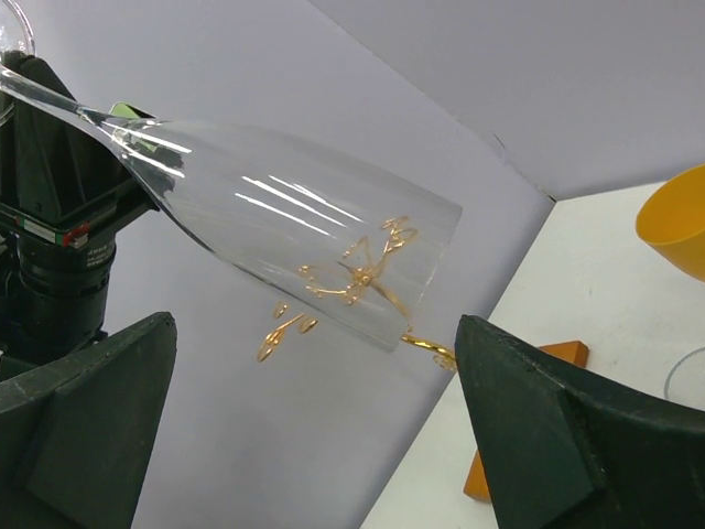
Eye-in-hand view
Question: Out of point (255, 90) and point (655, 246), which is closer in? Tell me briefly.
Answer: The nearer one is point (655, 246).

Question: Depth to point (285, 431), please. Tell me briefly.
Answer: Approximately 766 mm.

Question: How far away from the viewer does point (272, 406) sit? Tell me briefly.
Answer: Point (272, 406) sits about 760 mm away.

